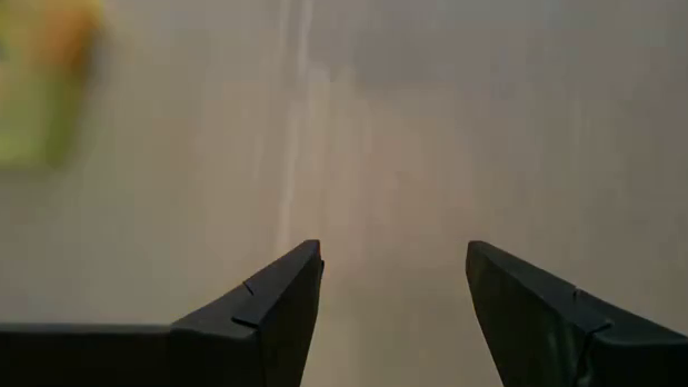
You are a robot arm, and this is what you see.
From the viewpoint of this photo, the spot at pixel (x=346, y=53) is 11.7 inches away.
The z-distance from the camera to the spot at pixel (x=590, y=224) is 10.0 inches.
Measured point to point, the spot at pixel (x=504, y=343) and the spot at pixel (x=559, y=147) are 9.2 inches apart.
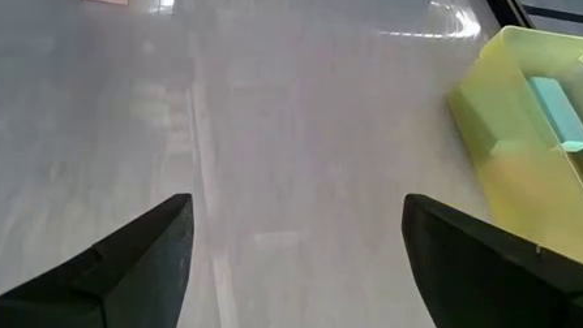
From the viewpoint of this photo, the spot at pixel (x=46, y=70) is 9.1 inches away.
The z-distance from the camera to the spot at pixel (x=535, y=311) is 2.6 inches.
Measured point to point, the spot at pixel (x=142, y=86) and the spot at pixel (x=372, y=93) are 6.6 inches apart.
